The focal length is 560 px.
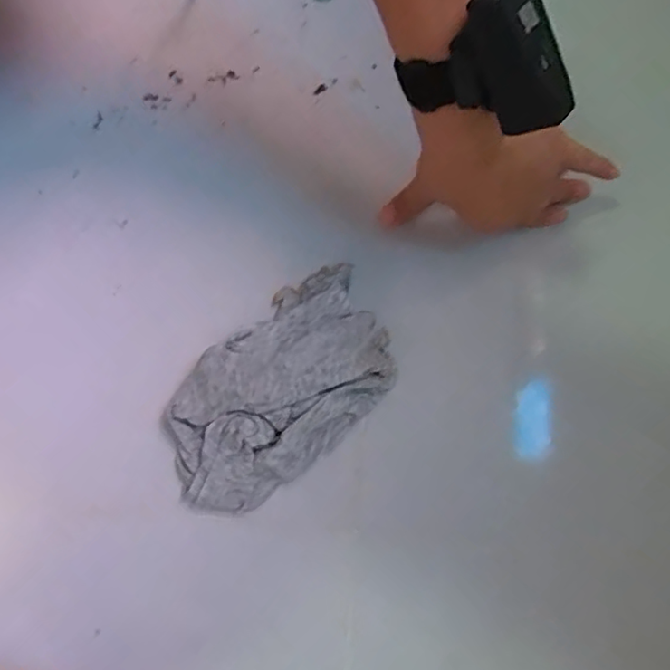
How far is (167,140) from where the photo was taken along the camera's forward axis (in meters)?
0.480

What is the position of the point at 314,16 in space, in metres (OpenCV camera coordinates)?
(-0.018, -0.280, 0.496)

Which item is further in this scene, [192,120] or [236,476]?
[192,120]

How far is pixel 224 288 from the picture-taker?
467 mm

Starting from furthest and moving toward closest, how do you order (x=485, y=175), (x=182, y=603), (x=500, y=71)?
(x=182, y=603), (x=485, y=175), (x=500, y=71)

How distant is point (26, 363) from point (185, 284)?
5.62 inches

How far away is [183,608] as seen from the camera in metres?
0.428

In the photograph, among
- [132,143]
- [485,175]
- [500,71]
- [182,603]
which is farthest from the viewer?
[132,143]

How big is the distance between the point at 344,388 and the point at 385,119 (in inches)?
9.50

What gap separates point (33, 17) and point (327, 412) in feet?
1.399

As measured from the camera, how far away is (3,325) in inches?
18.20

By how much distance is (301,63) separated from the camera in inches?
19.25

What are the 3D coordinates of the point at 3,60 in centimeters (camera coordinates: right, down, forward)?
(-28.1, -23.3, 47.8)

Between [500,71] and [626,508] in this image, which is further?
[626,508]

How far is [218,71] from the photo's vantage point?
1.607 ft

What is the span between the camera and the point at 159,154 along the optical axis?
18.80 inches

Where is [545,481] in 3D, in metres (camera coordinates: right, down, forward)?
(0.183, 0.127, 0.490)

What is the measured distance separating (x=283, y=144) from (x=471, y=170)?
0.604 ft

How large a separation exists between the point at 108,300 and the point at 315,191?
0.640 ft

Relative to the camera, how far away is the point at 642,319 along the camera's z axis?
18.86 inches

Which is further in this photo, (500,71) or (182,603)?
(182,603)

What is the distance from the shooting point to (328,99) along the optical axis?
48.5 cm

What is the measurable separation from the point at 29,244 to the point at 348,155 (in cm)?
27.8
